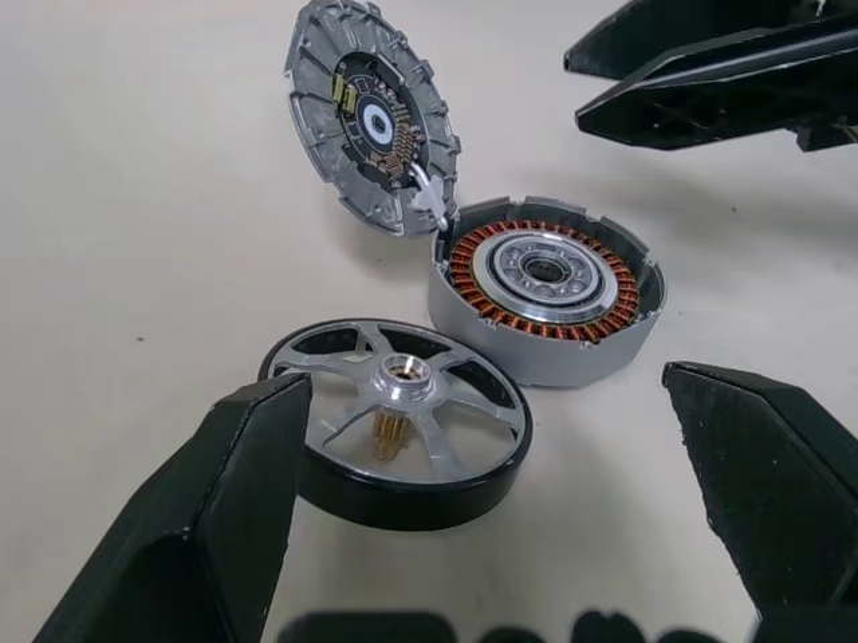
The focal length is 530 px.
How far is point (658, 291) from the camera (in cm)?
19.5
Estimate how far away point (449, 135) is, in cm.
21.6
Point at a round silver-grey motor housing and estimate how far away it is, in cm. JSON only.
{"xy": [558, 294], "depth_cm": 19.0}
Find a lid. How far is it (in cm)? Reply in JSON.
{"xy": [368, 107], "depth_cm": 18.9}
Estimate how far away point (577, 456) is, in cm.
16.9
